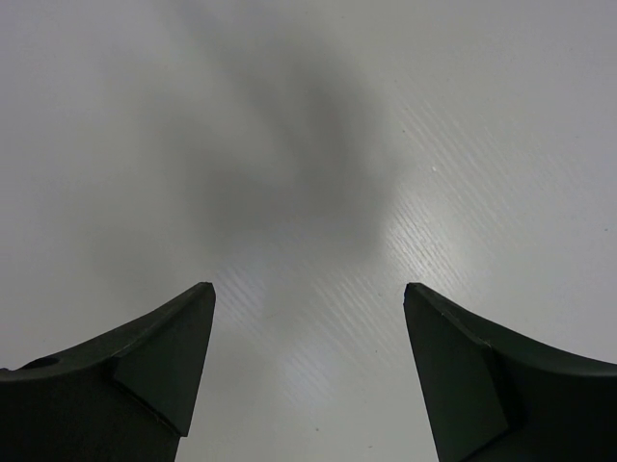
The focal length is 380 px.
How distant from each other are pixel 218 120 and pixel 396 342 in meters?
0.184

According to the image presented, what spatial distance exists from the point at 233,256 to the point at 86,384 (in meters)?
0.183

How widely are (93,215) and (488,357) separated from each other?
24.9 centimetres

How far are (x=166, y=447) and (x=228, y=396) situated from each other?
0.184 meters

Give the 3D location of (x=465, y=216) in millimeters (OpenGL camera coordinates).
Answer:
(93, 12, -235)

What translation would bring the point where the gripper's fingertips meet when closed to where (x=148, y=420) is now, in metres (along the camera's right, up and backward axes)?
(-0.037, -0.022, 0.059)

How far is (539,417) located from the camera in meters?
0.062

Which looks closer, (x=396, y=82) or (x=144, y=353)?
(x=144, y=353)

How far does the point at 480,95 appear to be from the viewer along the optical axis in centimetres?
21.8

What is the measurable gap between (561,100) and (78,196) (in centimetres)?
30.1

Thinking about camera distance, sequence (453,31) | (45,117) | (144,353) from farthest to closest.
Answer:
1. (45,117)
2. (453,31)
3. (144,353)

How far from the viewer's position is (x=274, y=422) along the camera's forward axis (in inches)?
10.83

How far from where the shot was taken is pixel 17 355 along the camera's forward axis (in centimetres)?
27.2

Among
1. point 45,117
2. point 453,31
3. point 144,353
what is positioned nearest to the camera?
point 144,353

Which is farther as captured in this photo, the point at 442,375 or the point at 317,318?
the point at 317,318

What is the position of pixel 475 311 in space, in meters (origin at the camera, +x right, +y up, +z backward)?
(0.105, -0.050, -0.248)

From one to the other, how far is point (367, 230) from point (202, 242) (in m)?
0.106

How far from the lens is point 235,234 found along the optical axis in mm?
244

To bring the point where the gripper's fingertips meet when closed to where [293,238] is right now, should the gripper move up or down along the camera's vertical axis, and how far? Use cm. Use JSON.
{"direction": "up", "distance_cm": 2.0}

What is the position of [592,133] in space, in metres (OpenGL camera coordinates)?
(0.162, 0.060, -0.220)

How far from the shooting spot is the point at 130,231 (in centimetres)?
24.7

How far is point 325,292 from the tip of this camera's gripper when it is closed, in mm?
103

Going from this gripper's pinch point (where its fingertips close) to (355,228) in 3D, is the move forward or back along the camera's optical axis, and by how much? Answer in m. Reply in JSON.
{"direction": "forward", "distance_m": 0.091}

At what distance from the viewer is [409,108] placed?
0.222 meters

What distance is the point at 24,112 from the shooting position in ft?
0.764

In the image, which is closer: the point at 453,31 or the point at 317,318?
the point at 453,31

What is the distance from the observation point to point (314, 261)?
0.806 ft
